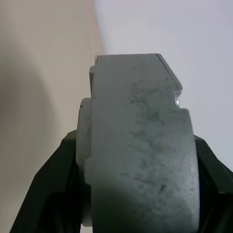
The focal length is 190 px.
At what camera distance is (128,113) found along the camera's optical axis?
6.1 cm

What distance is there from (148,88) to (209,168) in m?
0.033

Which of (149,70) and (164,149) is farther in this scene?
(149,70)

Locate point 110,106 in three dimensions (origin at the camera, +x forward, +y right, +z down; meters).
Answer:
(0.063, -0.002, -0.003)

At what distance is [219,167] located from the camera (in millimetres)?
65

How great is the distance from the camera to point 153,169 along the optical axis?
5.6 cm

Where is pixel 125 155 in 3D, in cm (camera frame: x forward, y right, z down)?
(5.7, 0.3, 1.2)

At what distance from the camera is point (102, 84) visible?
7.1cm

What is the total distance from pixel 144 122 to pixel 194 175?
0.071 feet

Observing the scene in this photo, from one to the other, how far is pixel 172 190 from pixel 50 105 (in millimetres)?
163

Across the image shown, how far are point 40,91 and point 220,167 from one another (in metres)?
0.159

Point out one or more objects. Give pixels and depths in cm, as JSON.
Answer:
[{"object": "lid", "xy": [140, 146], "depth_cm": 5.8}]

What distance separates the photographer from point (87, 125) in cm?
6.6

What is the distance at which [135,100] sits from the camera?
0.065 metres

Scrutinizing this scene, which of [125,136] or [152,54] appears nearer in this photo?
[125,136]

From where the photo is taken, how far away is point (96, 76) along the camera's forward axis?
75 millimetres

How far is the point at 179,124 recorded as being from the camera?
2.39 inches
